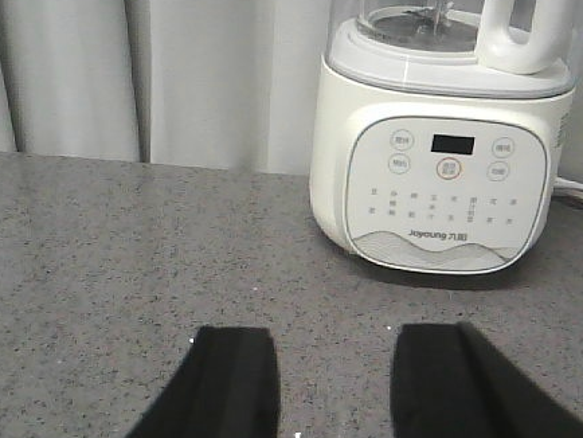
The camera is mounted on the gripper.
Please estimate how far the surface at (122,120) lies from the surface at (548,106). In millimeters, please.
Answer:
Approx. 428 mm.
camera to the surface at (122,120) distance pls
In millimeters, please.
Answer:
Approx. 701 mm.
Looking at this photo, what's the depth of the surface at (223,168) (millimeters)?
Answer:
Approx. 719 mm.
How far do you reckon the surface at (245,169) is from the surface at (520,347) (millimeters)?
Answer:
Approx. 349 mm.
